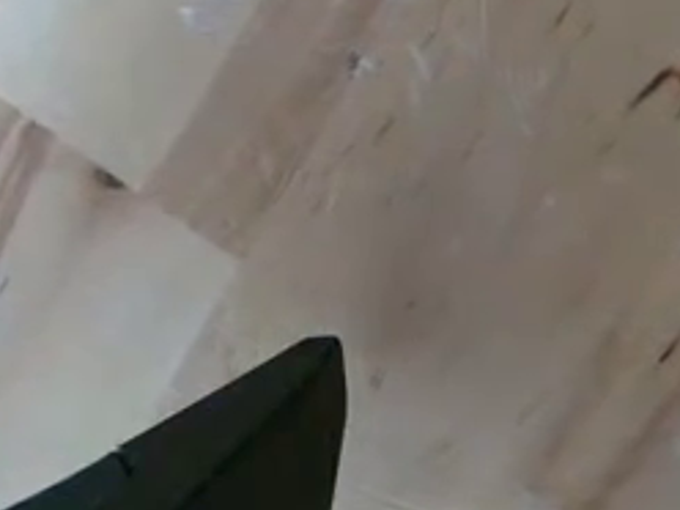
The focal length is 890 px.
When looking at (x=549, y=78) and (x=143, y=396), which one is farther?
(x=143, y=396)

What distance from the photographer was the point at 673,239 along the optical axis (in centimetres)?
10.7

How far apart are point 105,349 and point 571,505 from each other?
2.79 inches

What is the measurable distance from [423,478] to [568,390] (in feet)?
0.083

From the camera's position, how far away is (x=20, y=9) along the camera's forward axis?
0.417 ft

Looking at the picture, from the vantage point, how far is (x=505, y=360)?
0.389 feet

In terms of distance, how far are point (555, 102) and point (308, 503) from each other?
0.055 m

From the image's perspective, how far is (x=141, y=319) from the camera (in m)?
0.135

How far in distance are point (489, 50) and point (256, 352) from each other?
5.4cm

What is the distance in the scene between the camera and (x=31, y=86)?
0.426 feet

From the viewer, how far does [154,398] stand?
13.8 cm

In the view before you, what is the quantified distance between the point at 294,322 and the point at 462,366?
0.079 feet

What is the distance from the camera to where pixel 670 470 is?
0.379 feet

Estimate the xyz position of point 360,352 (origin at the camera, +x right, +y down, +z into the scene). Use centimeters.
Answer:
(0.3, 1.3, 12.5)

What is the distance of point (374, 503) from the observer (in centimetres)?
13.1

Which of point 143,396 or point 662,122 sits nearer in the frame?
point 662,122

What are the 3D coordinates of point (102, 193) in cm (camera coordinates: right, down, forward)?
(-3.2, -0.9, 13.1)

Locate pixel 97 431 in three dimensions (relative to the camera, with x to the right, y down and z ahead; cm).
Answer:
(-3.5, 2.6, 14.3)

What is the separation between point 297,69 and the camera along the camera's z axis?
0.383 ft

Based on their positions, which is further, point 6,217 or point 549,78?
point 6,217

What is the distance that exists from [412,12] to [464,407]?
0.053 m
